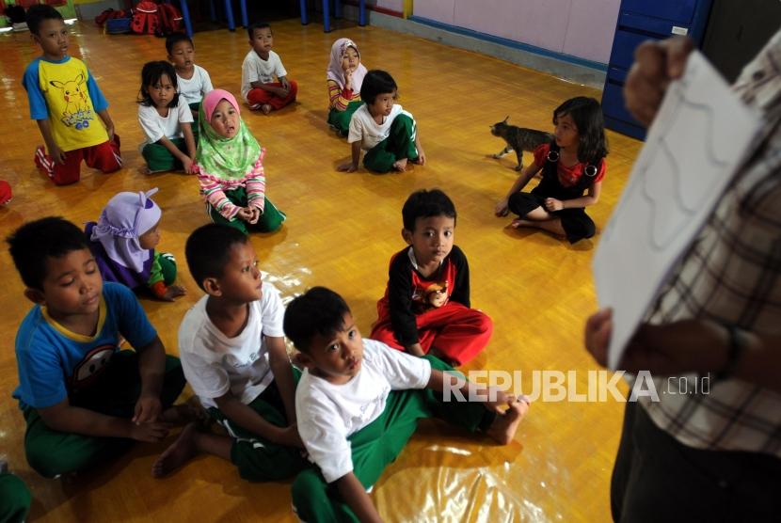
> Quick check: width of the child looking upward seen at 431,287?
I'd estimate 0.24 m.
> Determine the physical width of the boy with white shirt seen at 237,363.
About 0.26 m, judging by the image.
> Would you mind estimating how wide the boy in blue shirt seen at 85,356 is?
Roughly 0.36 m.
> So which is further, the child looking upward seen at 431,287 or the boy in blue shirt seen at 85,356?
The child looking upward lies farther out.
